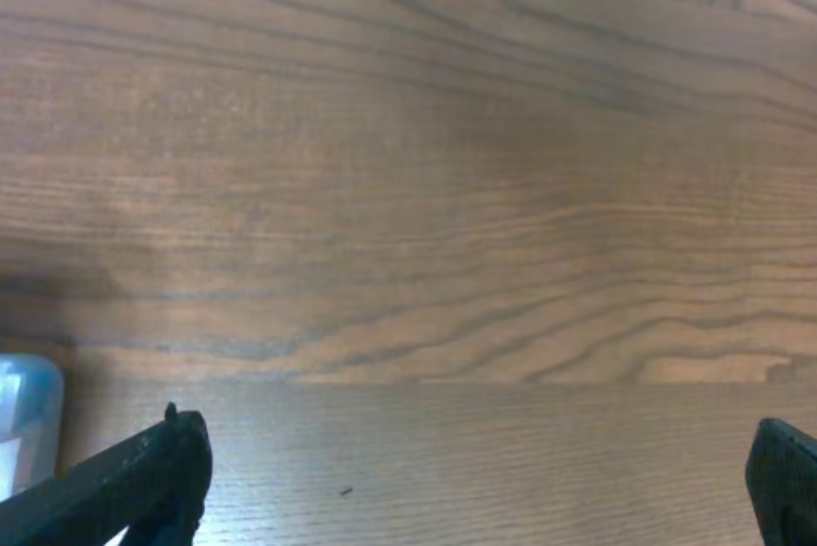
How far is the container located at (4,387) from my fingertips? Roughly is fine. Write numbers in words. -> twenty-six centimetres
